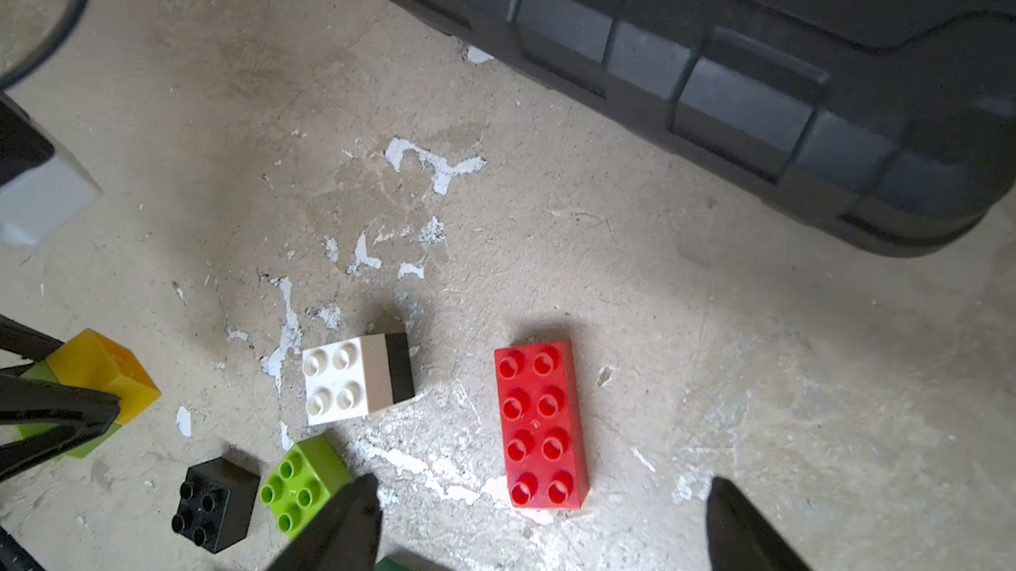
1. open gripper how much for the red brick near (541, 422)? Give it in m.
I'd put it at 0.035 m.
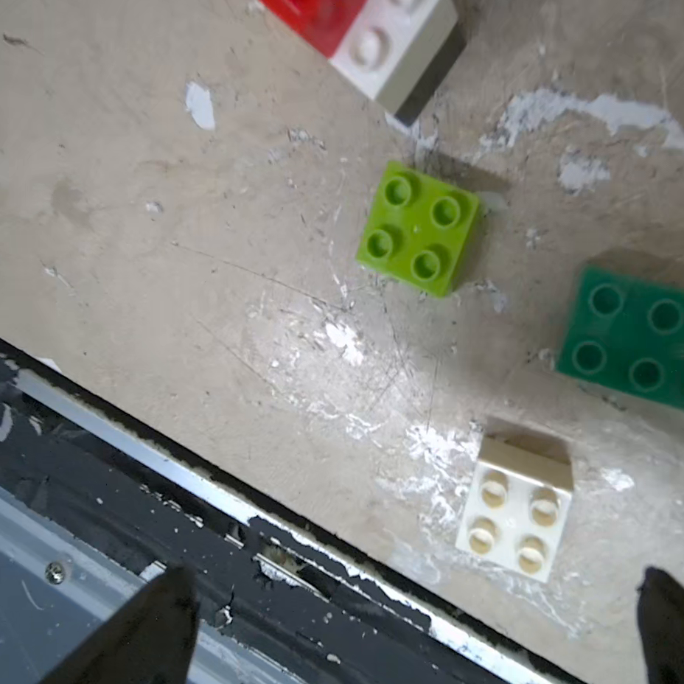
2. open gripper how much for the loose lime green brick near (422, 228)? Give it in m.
I'd put it at 0.032 m.
